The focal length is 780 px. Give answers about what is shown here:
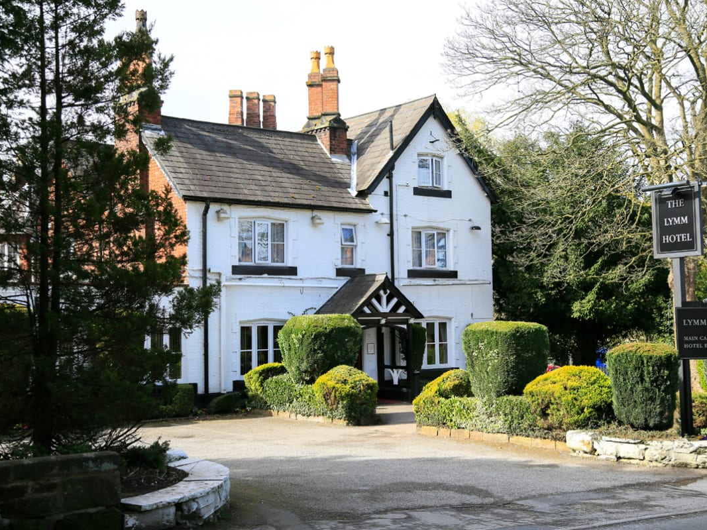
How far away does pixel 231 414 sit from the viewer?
22.1 metres

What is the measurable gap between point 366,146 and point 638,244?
406 inches

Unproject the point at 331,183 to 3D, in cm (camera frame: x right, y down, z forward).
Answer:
(-74, -278, 2657)

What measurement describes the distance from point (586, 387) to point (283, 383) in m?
9.39

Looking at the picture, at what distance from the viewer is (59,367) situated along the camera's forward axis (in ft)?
29.2

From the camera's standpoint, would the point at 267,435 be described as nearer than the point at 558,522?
No

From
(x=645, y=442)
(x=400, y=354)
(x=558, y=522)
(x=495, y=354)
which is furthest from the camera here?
(x=400, y=354)

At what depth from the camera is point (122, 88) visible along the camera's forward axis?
965 centimetres

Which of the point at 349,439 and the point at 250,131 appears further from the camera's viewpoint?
the point at 250,131

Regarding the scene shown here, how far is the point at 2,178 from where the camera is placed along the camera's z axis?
29.3ft

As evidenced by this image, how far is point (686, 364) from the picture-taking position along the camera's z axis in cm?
1318

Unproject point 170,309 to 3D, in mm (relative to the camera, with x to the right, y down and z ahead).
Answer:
(-2385, 583, 10243)

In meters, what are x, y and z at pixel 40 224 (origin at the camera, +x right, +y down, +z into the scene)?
(-3.65, -0.48, 9.17)

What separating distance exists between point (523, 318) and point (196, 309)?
22890 millimetres

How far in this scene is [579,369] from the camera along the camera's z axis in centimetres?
1504

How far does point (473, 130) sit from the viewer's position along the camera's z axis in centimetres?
4831

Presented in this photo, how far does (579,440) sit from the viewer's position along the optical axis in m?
13.8

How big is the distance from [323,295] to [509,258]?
811 centimetres

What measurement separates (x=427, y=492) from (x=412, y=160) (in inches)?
716

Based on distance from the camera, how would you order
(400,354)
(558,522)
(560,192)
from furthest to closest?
(400,354)
(560,192)
(558,522)

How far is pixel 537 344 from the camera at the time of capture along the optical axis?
15.8 m

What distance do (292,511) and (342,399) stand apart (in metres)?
9.51

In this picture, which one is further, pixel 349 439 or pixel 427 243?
pixel 427 243
